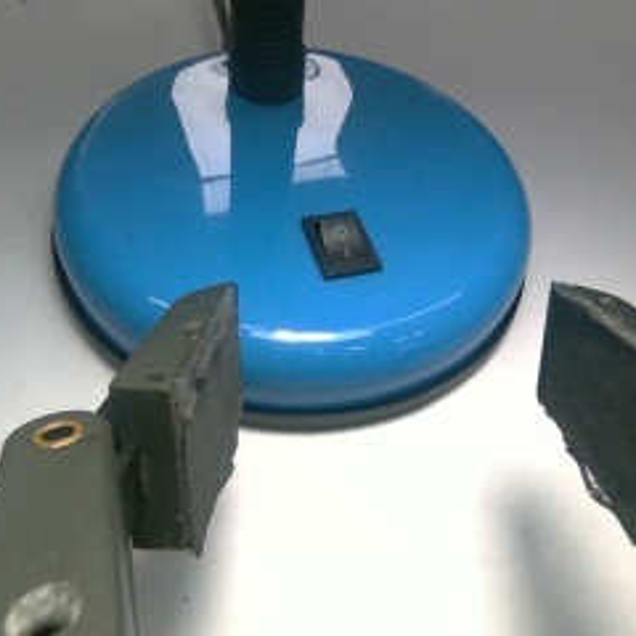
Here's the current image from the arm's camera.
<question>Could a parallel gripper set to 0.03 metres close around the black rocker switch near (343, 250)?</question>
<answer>yes</answer>
